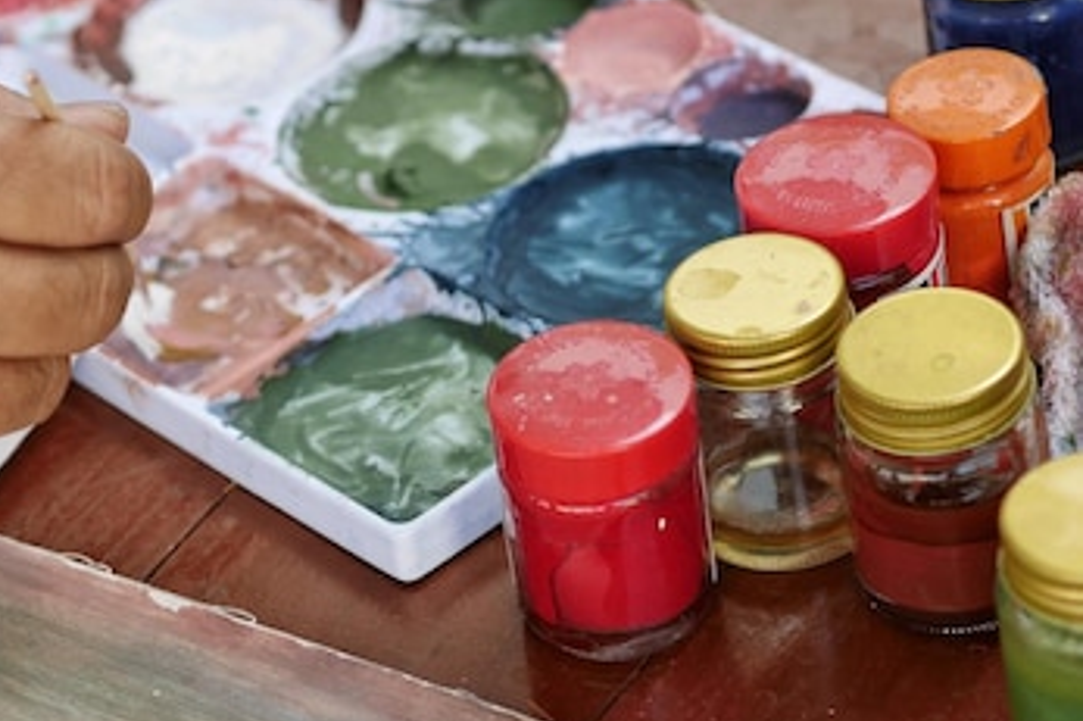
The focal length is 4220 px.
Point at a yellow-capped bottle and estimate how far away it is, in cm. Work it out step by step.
Position in the image: (766, 394)
Opposite edges: (750, 235), (784, 569)
Size in pixels = √((784 − 750)² + (569 − 235)²) = 336 px
Physical size ≈ 6.0 cm
Depth = focal length × physical size / size in pixels = 4220 × 6.0 / 336 = 75.4 cm
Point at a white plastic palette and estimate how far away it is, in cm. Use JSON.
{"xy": [304, 123], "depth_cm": 89.0}
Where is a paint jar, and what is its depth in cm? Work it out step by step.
Position in the image: (934, 451)
Opposite edges: (928, 628), (940, 288)
Size in pixels = √((940 − 928)² + (628 − 288)²) = 340 px
Physical size ≈ 5.9 cm
Depth = focal length × physical size / size in pixels = 4220 × 5.9 / 340 = 73.2 cm
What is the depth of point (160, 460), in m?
0.83
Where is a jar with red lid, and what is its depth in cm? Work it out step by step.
Position in the image: (603, 488)
Opposite edges: (582, 323), (622, 660)
Size in pixels = √((622 − 582)² + (660 − 323)²) = 339 px
Physical size ≈ 6.0 cm
Depth = focal length × physical size / size in pixels = 4220 × 6.0 / 339 = 74.7 cm
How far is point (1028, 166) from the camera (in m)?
0.78
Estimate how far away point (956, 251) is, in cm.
79.0
